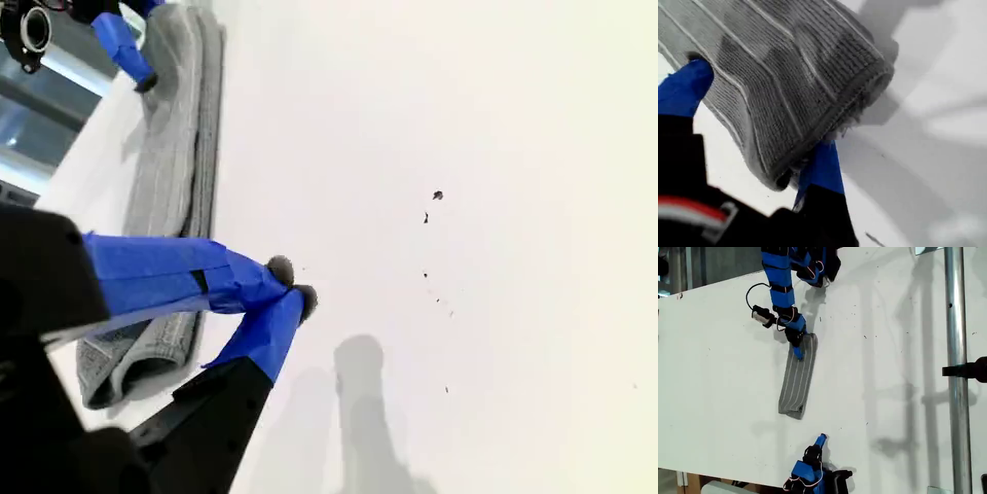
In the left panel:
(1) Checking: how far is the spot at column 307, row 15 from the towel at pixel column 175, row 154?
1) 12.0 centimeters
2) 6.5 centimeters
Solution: 1) 12.0 centimeters
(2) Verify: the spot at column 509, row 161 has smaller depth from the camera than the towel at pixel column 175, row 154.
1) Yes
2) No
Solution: 1) Yes
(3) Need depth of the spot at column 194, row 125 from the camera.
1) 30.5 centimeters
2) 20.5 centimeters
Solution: 1) 30.5 centimeters
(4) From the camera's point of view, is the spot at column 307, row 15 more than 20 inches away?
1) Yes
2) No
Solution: 2) No
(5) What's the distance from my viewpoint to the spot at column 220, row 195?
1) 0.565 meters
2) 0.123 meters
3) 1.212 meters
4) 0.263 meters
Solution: 4) 0.263 meters
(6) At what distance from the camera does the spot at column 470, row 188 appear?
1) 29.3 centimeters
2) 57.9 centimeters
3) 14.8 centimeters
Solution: 3) 14.8 centimeters
